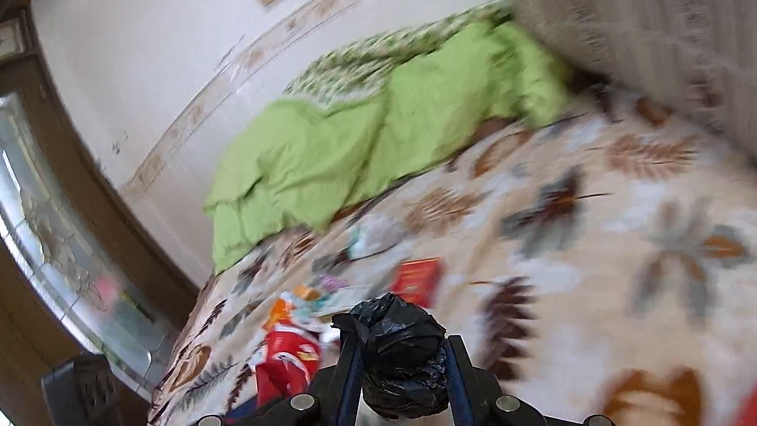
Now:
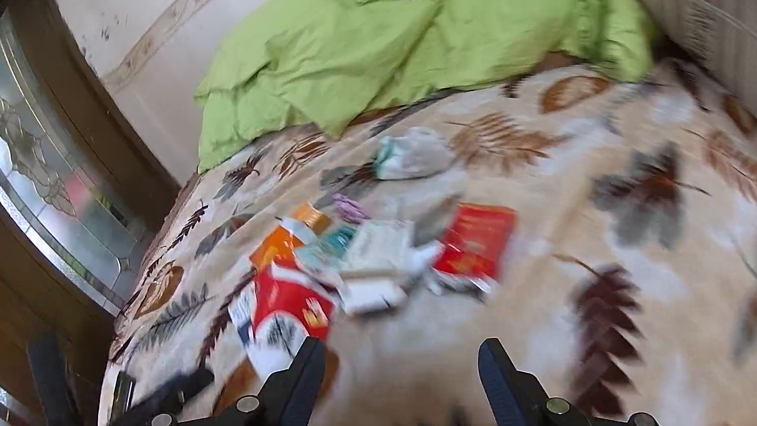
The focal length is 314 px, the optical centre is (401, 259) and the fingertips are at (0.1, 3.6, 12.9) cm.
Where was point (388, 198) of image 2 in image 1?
[359, 271]
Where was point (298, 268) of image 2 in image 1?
[294, 324]
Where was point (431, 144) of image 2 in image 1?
[383, 225]
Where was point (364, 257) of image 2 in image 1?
[335, 307]
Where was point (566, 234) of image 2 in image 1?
[479, 265]
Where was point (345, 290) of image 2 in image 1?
[325, 330]
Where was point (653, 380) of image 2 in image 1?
[548, 348]
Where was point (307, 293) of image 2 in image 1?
[301, 340]
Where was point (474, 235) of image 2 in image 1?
[411, 282]
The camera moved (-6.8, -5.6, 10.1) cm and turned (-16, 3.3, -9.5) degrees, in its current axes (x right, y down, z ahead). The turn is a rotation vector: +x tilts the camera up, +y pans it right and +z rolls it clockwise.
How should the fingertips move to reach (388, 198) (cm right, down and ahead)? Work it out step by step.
Same point in image 1: (359, 271)
Lens distortion: small
Without the rotation = (359, 271) rotated by (16, -3.3, 9.5) degrees = (345, 173)
Shift in x = 345 - 388 = -43 px
Pixels from centre = 345 - 401 = -56 px
Depth = (focal length × move right - pixels from centre × move ahead) / shift = (314 × (-6.8) - (-56) × 10.1) / (-43) = (-2135.2 - (-565.6)) / (-43) = -1569.6 / (-43) = 36.5 cm
Right of the camera = (x - centre x) × depth / focal length = (388 - 401) × 36.5 / 314 = -1.5 cm
Down from the camera = (y - centre y) × depth / focal length = (198 - 259) × 36.5 / 314 = -7.1 cm
Offset = (right, down, depth) - fingertips = (-1.5, -7.1, 36.5) - (0.1, 3.6, 12.9) = (-1.6, -10.7, 23.6) cm
If I closed now, would that point be between the fingertips? no
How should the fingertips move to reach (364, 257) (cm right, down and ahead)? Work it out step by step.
Same point in image 1: (335, 307)
Lens distortion: small
Without the rotation = (335, 307) rotated by (16, -3.3, 9.5) degrees = (316, 206)
Shift in y = 206 - 257 = -51 px
Pixels from centre = 206 - 259 = -53 px
Depth = (focal length × move down - pixels from centre × move ahead) / shift = (314 × (-5.6) - (-53) × 10.1) / (-51) = (-1758.4 - (-535.3)) / (-51) = -1223.1 / (-51) = 24.0 cm
Right of the camera = (x - centre x) × depth / focal length = (364 - 401) × 24.0 / 314 = -2.8 cm
Down from the camera = (y - centre y) × depth / focal length = (257 - 259) × 24.0 / 314 = -0.2 cm
Offset = (right, down, depth) - fingertips = (-2.8, -0.2, 24.0) - (0.1, 3.6, 12.9) = (-2.9, -3.8, 11.1) cm
If I closed now, would that point be between the fingertips? no
